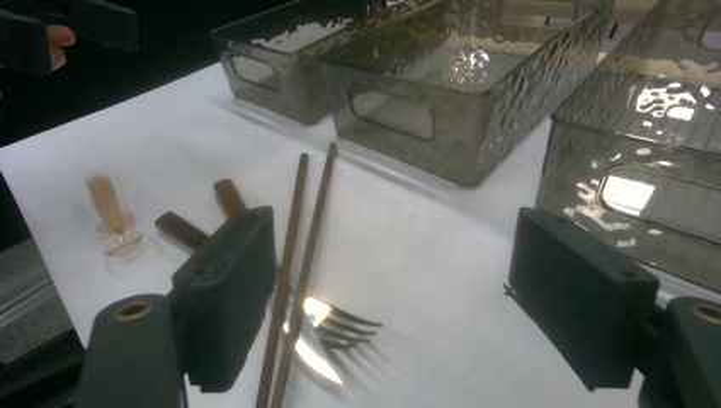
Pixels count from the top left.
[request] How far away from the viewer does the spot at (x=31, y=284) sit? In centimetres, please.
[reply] 114.9 centimetres
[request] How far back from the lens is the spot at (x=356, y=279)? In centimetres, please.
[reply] 22.8 centimetres
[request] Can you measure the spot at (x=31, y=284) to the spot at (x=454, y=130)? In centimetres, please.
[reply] 144.6 centimetres
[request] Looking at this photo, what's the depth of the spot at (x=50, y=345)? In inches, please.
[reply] 14.5 inches
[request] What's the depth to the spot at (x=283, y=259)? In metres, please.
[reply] 0.246 metres
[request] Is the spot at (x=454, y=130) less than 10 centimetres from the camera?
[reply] no
